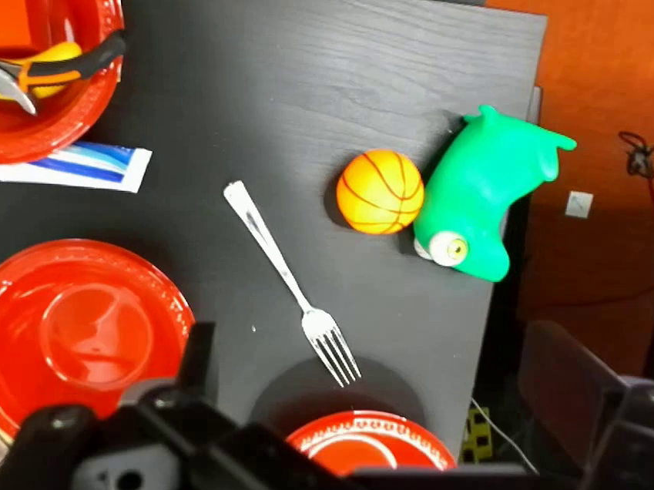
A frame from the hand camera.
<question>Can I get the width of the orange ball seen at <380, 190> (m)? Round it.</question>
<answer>0.06 meters</answer>
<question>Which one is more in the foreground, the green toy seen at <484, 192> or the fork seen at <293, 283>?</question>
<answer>the green toy</answer>
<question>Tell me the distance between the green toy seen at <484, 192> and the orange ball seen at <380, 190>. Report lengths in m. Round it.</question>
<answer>0.08 meters</answer>
